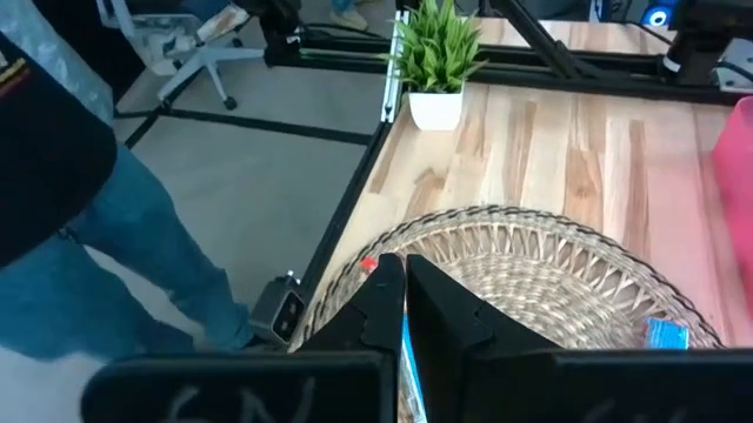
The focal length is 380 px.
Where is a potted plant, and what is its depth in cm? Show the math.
Location: (435, 64)
Opposite edges: (395, 65), (481, 65)
Size in the image = 481 − 395 = 86 px
Real size ≈ 10.1 cm
Depth = focal length × real size ÷ size in the image = 380 × 10.1 ÷ 86 = 44.6 cm
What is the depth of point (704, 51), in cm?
45.1
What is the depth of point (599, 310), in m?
0.349
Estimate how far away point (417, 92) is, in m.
0.471
